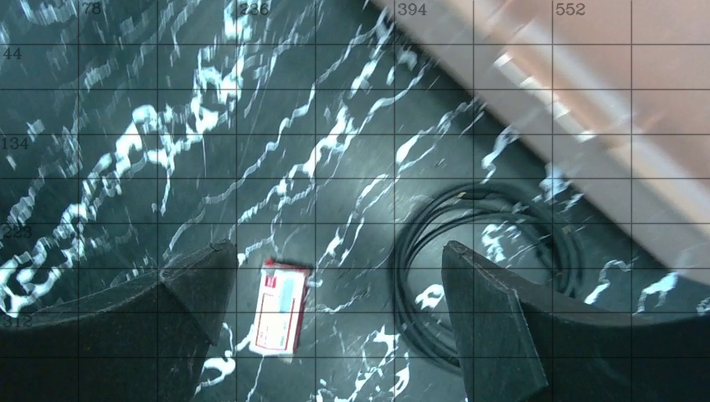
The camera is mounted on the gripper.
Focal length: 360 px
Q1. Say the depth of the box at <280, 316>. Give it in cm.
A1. Close to 28.5 centimeters.

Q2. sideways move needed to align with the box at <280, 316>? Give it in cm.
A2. Looks like 5.0 centimeters to the left.

